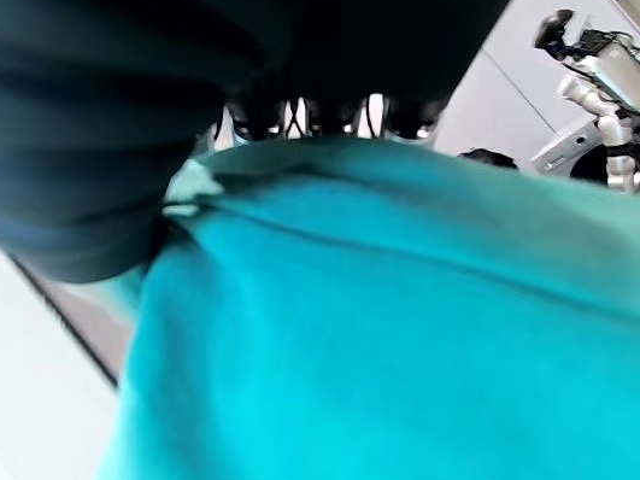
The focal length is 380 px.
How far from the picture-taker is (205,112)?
0.077 m

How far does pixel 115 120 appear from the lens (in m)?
0.065

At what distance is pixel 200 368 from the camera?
0.286 ft

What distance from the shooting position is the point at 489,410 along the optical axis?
0.077m

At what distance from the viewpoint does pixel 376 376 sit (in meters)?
0.081

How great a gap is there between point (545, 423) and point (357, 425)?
0.036 meters

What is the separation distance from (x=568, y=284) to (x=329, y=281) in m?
0.052

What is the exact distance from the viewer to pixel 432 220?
0.098 meters

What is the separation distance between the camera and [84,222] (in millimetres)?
81

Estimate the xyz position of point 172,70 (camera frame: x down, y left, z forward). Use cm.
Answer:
(-2.8, 2.5, 6.5)

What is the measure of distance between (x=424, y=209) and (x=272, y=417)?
6.2 cm

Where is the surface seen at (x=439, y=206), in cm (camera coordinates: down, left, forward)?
(-0.8, -3.0, 10.1)

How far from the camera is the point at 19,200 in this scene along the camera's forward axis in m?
0.074

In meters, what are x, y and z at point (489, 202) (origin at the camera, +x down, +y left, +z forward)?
(-0.009, -0.043, 0.102)

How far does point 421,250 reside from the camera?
3.73 inches

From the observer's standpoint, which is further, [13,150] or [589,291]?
[589,291]

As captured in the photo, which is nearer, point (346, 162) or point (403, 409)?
point (403, 409)

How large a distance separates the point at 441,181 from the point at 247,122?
59 mm

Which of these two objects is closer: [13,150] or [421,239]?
[13,150]

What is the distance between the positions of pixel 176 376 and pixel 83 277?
3.9cm

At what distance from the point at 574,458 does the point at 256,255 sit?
79mm
